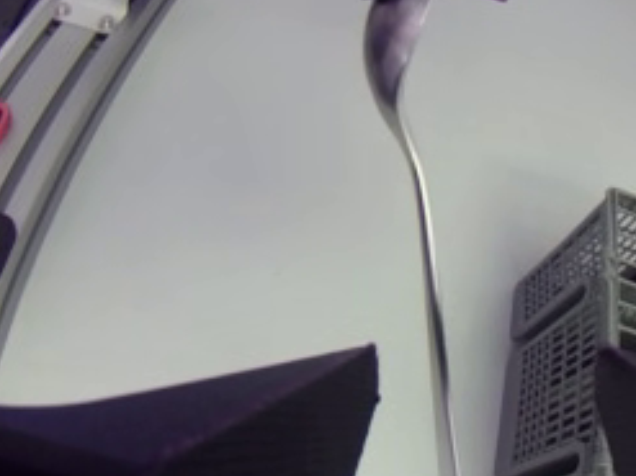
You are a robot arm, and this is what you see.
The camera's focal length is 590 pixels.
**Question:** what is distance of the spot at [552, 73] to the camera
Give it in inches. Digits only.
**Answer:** 21.7

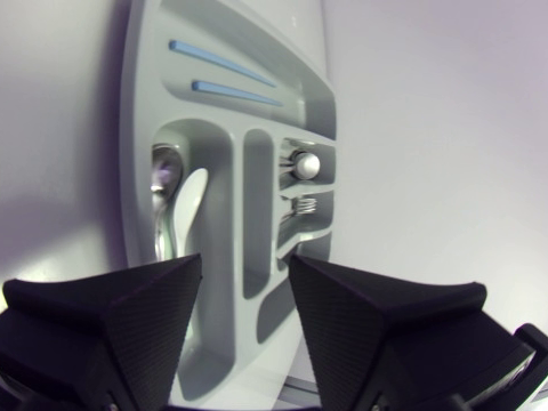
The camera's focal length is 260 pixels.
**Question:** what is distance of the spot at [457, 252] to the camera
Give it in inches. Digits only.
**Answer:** 21.8

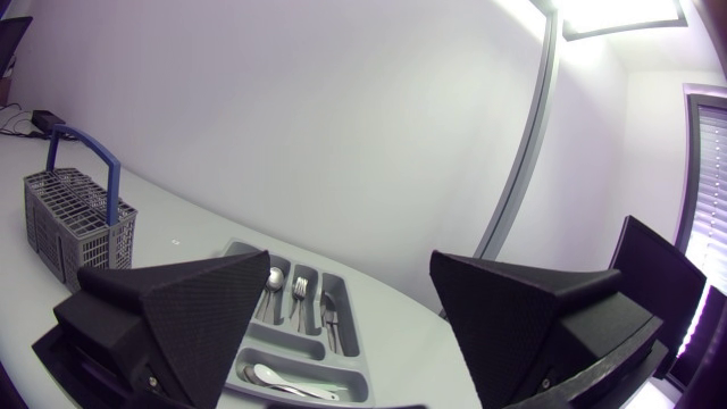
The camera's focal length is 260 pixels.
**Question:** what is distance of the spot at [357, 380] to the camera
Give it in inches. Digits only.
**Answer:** 12.3

